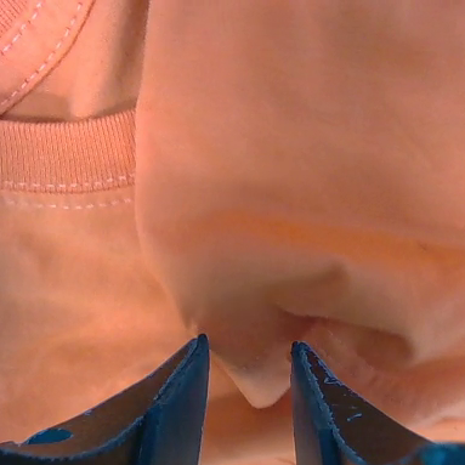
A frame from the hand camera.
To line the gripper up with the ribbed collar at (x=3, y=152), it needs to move 6.6 centimeters left.
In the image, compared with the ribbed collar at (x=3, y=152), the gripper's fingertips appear lower.
